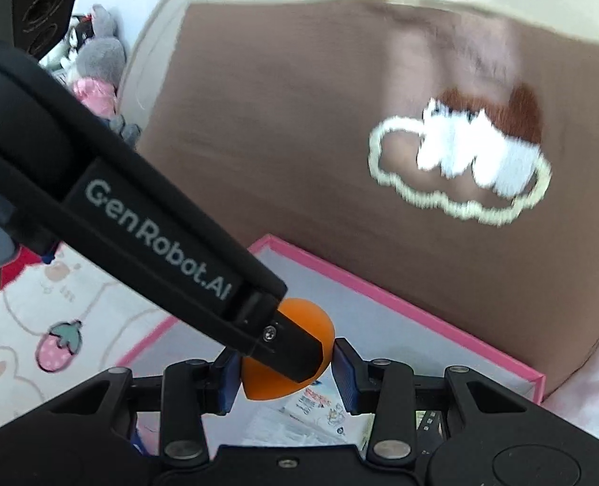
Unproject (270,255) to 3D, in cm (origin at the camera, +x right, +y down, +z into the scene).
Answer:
(-2.8, 1.2, 34.9)

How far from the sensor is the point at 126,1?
2.977 feet

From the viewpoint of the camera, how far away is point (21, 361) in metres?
0.304

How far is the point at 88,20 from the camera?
38.02 inches

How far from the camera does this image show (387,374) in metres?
0.093

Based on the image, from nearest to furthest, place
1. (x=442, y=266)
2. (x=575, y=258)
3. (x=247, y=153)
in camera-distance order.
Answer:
(x=575, y=258), (x=442, y=266), (x=247, y=153)

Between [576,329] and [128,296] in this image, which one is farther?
[128,296]

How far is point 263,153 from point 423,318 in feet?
0.749

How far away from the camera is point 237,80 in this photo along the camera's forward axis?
396 mm

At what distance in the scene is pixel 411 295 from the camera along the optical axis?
29.6 cm

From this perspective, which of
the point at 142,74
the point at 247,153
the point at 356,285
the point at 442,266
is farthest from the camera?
the point at 142,74

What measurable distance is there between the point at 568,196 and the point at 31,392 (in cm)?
53.6

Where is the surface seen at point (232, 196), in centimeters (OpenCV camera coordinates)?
(-7.5, -5.3, 39.1)

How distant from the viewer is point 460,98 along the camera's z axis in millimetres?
259

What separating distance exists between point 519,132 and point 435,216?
0.327 feet

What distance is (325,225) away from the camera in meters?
0.334

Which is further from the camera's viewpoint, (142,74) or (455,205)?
(142,74)

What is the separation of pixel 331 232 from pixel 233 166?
5.44 inches

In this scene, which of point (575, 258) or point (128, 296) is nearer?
point (575, 258)

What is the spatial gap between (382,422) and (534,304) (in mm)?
244

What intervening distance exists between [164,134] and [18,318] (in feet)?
1.064

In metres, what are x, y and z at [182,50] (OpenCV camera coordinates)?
(-0.178, -0.302, 0.470)

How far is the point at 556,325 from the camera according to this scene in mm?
230
